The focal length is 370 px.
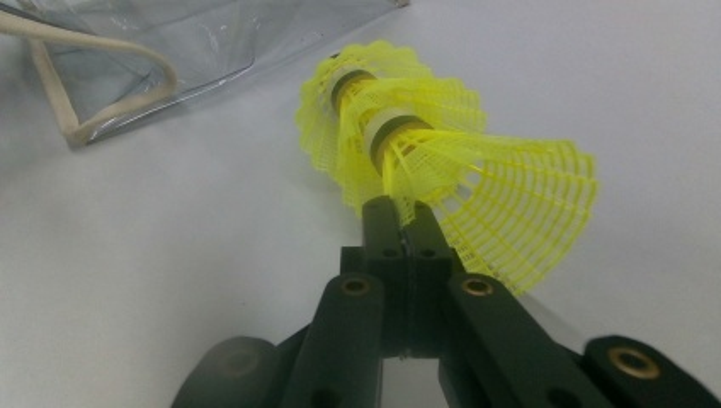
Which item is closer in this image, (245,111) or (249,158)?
(249,158)

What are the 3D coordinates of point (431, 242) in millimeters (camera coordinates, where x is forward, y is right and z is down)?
(83, 16, 9)

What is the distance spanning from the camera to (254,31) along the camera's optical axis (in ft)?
0.896

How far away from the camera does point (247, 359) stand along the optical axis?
56mm

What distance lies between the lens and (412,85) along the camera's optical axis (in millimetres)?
167

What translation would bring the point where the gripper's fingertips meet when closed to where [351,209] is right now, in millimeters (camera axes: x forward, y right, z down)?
(59, -13, -3)

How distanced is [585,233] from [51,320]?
0.224m

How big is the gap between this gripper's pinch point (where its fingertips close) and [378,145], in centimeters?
3.4

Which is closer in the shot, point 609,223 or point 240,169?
point 609,223

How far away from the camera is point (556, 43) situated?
23.3 centimetres

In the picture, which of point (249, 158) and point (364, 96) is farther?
point (249, 158)

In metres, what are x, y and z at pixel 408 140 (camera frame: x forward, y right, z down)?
(0.122, 0.016, -0.021)

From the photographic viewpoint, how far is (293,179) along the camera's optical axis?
0.186 metres

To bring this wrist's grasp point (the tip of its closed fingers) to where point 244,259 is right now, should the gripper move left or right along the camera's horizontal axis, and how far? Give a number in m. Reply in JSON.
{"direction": "left", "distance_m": 0.059}

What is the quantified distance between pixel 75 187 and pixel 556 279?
236mm

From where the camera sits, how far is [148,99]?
217mm

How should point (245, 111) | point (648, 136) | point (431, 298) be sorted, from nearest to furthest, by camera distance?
point (431, 298)
point (648, 136)
point (245, 111)

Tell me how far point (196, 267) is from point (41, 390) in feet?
0.219

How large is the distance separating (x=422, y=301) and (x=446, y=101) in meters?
0.113

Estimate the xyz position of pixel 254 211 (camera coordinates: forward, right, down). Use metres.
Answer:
(0.176, -0.050, 0.004)

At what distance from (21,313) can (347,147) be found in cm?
15.5

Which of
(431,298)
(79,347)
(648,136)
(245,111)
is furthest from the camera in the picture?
(245,111)

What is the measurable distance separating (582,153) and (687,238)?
5.4cm

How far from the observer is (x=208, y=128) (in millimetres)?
214

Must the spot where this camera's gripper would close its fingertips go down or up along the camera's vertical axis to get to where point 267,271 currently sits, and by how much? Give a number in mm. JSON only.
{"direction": "down", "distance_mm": 22}

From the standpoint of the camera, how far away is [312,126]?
0.185 m

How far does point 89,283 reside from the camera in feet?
0.527
